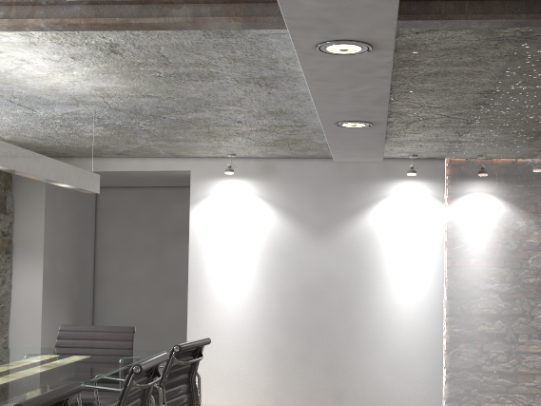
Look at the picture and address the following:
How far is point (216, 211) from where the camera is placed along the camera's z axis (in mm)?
7282

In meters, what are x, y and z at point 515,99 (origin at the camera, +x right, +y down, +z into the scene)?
(1.05, -0.44, 3.59)

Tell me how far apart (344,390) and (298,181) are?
1814mm

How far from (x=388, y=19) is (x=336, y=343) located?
4.69 metres

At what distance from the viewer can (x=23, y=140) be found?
6547mm

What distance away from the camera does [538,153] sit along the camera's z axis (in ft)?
10.1

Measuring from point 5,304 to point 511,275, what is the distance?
16.4 feet

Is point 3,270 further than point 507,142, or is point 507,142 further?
point 3,270

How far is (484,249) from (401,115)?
1079 mm

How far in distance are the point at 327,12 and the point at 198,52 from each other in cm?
120

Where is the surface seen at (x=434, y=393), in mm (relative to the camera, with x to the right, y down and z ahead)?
(1372, 1586, 6940)

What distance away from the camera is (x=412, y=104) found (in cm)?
480

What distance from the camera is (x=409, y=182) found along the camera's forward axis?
7.10m

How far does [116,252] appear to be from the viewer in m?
8.76

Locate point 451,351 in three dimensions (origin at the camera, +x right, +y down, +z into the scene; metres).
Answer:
(1.36, 1.12, 6.27)

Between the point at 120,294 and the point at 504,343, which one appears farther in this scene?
the point at 120,294

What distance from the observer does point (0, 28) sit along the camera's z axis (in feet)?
10.3

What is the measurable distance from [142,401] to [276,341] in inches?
144

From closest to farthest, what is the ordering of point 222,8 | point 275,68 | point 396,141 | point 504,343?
point 222,8
point 504,343
point 275,68
point 396,141

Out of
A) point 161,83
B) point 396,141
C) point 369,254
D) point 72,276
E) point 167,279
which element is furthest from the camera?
point 167,279

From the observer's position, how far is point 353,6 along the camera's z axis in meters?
2.61

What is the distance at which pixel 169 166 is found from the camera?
24.2ft

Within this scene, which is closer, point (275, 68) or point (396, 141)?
point (275, 68)
